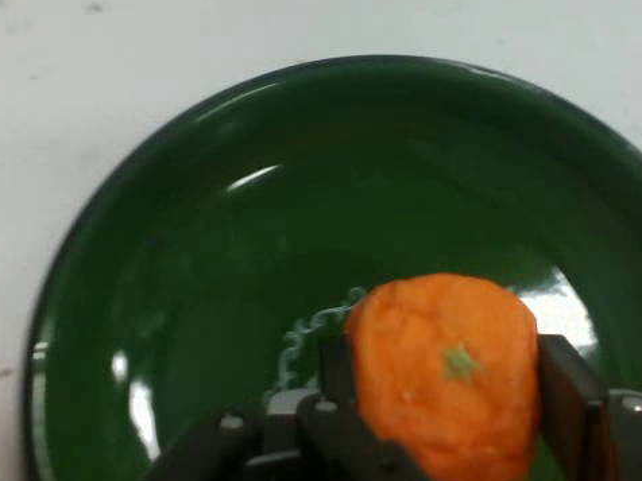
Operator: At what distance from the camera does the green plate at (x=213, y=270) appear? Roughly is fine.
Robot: Approximately 0.29 m.
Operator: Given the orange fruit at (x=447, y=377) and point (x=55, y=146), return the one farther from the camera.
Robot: Point (x=55, y=146).
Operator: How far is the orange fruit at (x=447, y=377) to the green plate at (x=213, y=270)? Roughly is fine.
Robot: That's roughly 0.14 m.
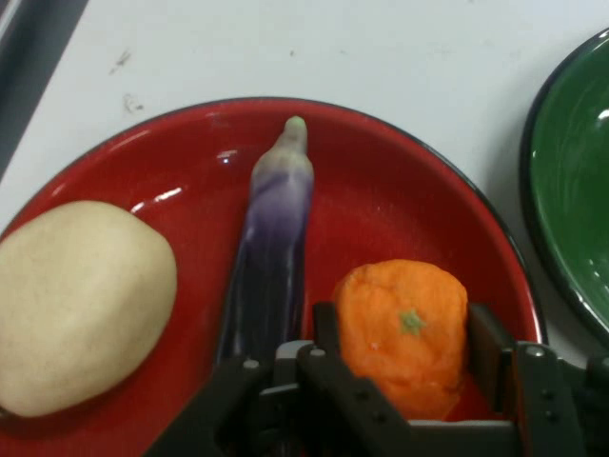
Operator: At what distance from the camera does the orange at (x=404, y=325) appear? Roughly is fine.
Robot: Approximately 0.17 m.
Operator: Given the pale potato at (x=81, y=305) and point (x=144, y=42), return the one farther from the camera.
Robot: Point (x=144, y=42).
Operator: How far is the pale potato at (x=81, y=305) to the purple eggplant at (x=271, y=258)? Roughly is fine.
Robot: That's roughly 0.07 m.
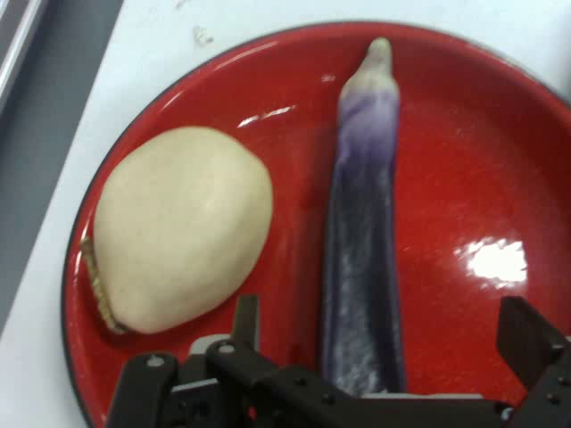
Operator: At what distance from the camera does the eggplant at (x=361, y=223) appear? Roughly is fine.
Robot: Approximately 0.23 m.
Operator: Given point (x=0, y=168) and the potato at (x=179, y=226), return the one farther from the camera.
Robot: Point (x=0, y=168).
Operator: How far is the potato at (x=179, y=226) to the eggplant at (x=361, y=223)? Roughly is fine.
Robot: That's roughly 0.07 m.
